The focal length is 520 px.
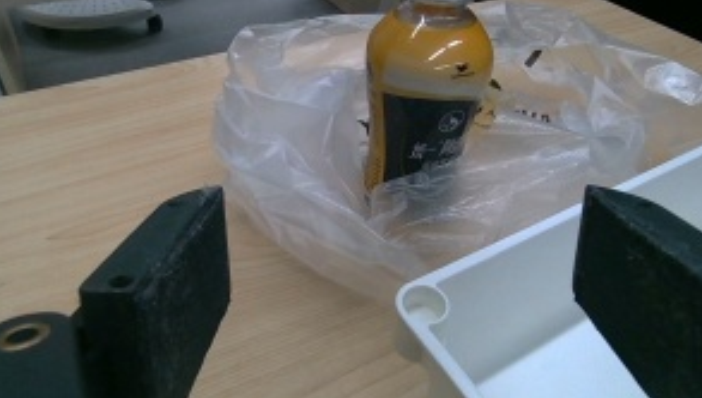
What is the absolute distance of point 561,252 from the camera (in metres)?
0.23

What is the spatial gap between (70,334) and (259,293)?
0.726 ft

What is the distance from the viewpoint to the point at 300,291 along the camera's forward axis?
284 millimetres

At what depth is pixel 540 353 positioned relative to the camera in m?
0.26

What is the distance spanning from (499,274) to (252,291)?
0.440 feet

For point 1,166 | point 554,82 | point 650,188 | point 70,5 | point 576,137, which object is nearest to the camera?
point 576,137

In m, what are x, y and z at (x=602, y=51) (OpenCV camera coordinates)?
(0.174, -0.102, 0.356)

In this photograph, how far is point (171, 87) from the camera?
1.427 ft

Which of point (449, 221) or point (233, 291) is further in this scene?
point (233, 291)

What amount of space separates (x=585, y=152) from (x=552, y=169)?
0.02 metres

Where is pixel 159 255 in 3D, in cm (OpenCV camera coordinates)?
(-2.7, 0.8, 7.4)

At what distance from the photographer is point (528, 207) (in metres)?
0.21

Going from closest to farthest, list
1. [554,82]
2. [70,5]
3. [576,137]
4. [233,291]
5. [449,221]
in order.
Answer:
[449,221] → [576,137] → [233,291] → [554,82] → [70,5]

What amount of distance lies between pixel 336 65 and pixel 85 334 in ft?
1.02

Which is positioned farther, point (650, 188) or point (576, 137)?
point (650, 188)

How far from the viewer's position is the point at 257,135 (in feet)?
0.81

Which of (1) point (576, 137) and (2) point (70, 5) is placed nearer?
(1) point (576, 137)

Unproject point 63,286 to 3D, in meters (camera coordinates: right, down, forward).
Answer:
(-0.155, 0.047, 0.277)

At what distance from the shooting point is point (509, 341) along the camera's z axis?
25.2 cm

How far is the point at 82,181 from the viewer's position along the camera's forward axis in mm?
340

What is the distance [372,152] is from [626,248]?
0.19 metres

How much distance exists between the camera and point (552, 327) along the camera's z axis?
268 millimetres

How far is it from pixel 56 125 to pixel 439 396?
0.34 m
